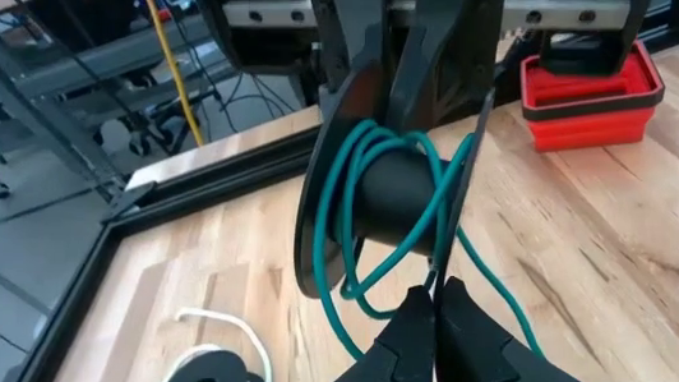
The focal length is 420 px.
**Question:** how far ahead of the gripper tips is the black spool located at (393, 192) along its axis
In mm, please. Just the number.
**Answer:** 18

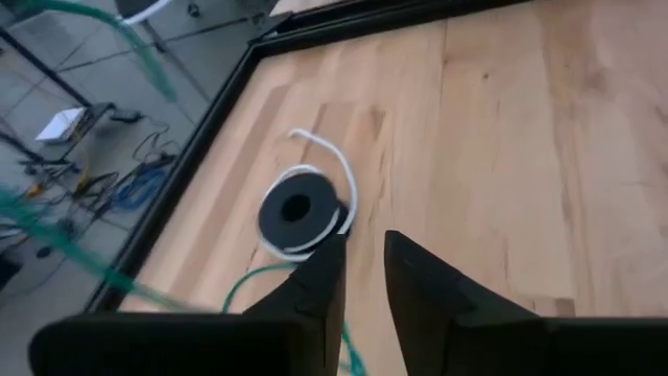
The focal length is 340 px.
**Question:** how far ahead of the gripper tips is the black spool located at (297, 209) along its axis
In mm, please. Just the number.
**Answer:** 152

